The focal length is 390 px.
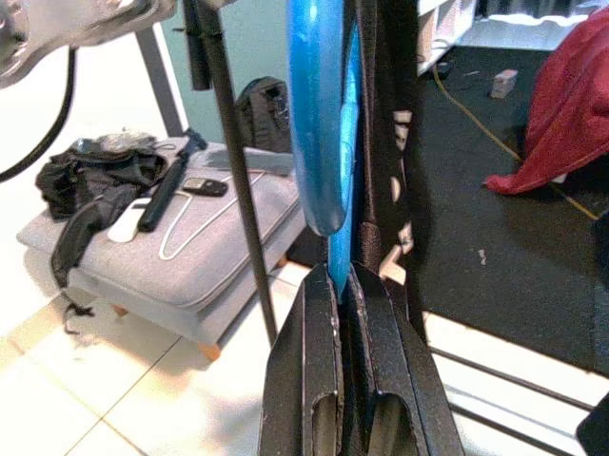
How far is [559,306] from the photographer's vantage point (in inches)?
38.63

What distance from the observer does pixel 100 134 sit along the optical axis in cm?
104.5

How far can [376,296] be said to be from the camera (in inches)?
3.30

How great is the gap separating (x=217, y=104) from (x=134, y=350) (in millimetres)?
872

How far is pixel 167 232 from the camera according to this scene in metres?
0.824

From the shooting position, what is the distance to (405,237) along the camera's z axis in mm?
140

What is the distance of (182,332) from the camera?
0.840 meters

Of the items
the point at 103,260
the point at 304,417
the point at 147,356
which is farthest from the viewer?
the point at 147,356

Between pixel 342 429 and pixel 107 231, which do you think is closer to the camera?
pixel 342 429

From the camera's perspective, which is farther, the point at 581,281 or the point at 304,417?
the point at 581,281

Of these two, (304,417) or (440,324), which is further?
(440,324)

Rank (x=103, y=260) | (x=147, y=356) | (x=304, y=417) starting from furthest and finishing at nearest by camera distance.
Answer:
(x=147, y=356)
(x=103, y=260)
(x=304, y=417)

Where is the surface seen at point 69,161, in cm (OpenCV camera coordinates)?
(-52.7, -14.0, 86.3)

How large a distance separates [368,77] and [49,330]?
124.0 centimetres

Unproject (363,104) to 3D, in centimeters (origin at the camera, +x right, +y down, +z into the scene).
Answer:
(1.6, -3.4, 10.8)

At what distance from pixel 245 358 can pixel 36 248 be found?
1.816ft

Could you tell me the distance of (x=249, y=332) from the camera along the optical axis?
103.5 cm

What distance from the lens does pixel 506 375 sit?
81.6 centimetres

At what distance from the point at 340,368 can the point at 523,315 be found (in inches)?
42.39

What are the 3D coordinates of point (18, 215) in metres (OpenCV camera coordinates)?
(-0.699, -0.022, 0.940)

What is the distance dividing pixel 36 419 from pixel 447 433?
1.127m

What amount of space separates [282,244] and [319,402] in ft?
3.124

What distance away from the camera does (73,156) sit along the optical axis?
2.850 ft
